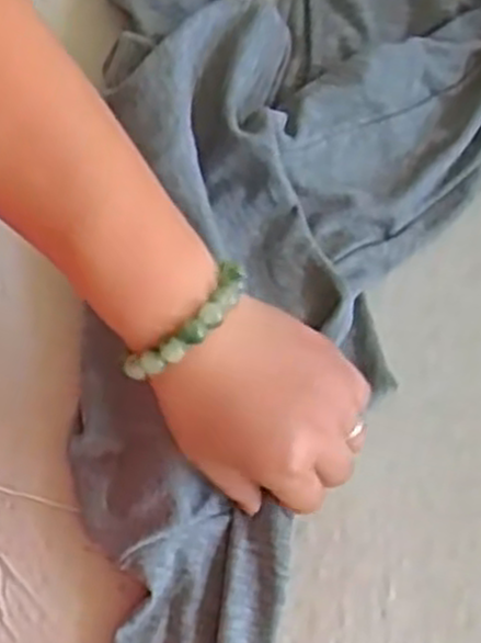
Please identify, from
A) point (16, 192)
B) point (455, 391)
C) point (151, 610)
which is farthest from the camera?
point (455, 391)

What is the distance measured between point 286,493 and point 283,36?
1.010 feet

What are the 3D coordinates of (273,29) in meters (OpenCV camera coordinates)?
(0.018, -0.183, 0.562)

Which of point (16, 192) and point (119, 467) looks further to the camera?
point (119, 467)

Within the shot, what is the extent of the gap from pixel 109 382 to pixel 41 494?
0.078 m

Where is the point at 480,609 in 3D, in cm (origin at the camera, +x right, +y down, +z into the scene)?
(13.8, 16.8, 48.7)

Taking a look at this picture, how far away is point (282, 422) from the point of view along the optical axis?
399mm

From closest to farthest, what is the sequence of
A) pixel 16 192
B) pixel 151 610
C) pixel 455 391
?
pixel 16 192 < pixel 151 610 < pixel 455 391

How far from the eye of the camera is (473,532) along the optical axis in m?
0.499

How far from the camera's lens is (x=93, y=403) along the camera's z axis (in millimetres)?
491

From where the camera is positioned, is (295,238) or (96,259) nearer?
(96,259)

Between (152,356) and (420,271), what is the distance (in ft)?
0.726

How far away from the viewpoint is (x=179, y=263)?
386mm

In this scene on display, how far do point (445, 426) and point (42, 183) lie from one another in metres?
0.289

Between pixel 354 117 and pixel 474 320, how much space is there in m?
0.145

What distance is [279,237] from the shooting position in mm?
529

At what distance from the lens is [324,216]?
530 mm

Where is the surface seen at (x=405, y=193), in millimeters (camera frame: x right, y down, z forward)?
(99, -76, 539)

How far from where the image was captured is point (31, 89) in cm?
33.5

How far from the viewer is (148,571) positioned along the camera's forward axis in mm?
449

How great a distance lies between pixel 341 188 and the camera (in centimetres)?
53.1

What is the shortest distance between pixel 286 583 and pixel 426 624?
8.6 centimetres

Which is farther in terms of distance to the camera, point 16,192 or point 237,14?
point 237,14
